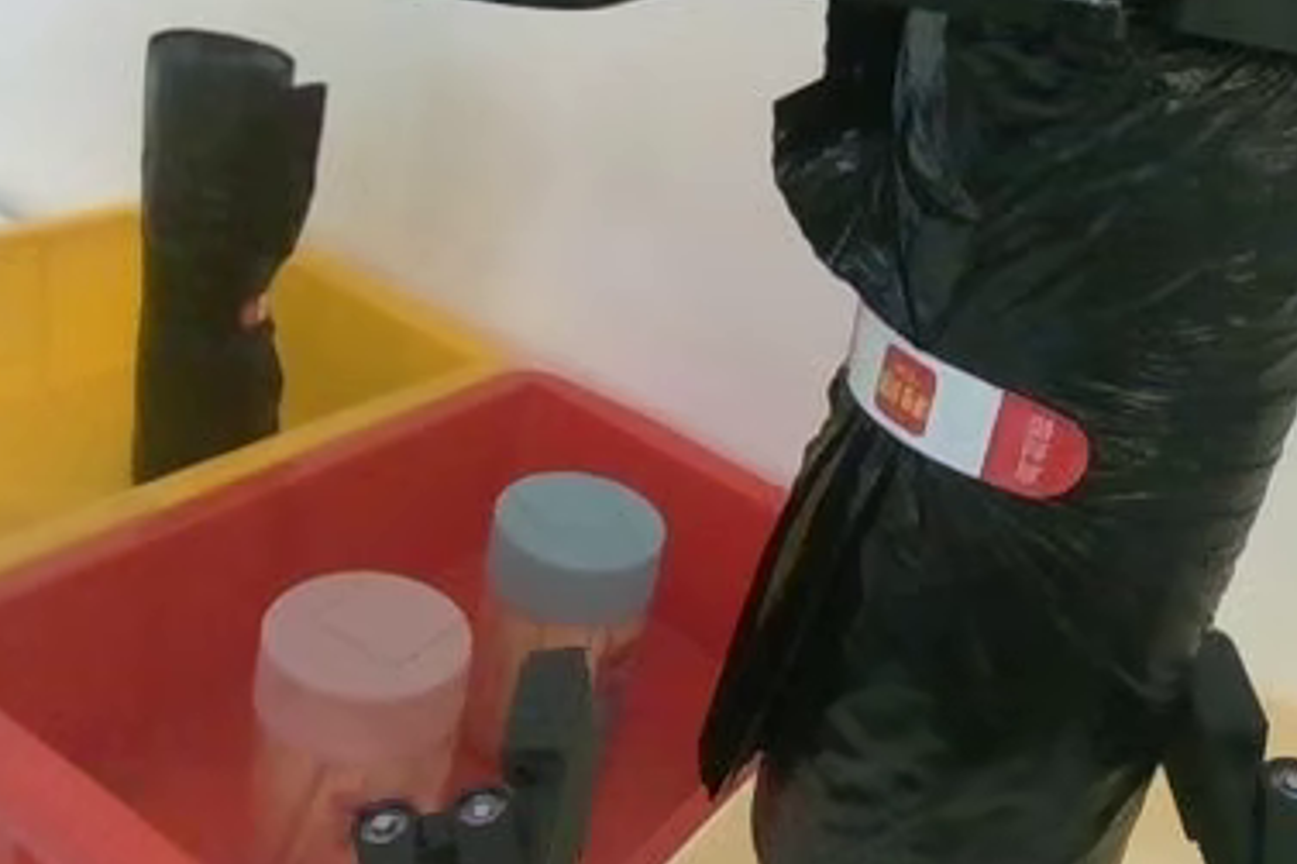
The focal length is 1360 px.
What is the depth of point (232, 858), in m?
0.355
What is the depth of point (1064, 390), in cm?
13.0
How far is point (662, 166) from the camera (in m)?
0.481
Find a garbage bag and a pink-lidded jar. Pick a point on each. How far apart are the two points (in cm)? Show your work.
Garbage bag: pixel (235, 132), depth ≈ 42.3 cm
Pink-lidded jar: pixel (366, 648), depth ≈ 32.4 cm
Difference in the image plane ≈ 15.9 cm
Depth difference = 42.3 - 32.4 = 9.9 cm
Total distance = √(difference in the image plane² + depth difference²) = √(15.9² + 9.9²) = 18.7 cm
